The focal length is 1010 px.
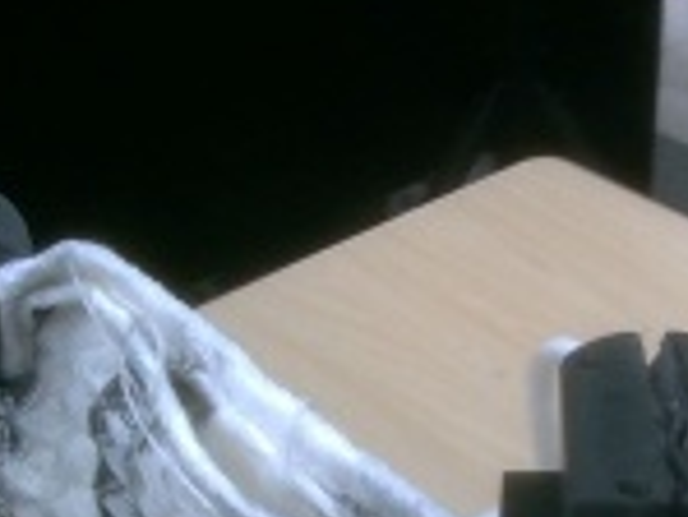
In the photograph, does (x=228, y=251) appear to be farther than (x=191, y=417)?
Yes

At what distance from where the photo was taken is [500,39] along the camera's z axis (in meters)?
1.595

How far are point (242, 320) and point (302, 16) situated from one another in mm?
802

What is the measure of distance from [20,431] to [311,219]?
4.469 ft

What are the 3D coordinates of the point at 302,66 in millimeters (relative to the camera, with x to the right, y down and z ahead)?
(-47, -253, 1405)

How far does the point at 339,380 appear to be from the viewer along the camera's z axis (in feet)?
1.921

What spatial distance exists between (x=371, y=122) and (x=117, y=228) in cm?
40.4

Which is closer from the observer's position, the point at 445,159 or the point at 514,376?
the point at 514,376

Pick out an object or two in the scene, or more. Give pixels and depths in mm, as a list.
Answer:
- cloth (182, 486): 148 mm

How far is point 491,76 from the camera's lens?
1.622m

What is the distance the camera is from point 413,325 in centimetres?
61.8

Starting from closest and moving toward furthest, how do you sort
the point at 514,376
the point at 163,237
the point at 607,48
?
1. the point at 514,376
2. the point at 163,237
3. the point at 607,48

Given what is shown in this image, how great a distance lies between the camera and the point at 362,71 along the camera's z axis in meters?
1.467

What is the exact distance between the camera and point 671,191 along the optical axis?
1.882 meters

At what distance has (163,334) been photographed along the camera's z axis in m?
0.151

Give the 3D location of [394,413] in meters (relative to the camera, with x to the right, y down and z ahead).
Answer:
(0.029, 0.085, 0.552)

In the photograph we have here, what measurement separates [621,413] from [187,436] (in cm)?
7.7

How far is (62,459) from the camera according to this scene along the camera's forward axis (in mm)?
156
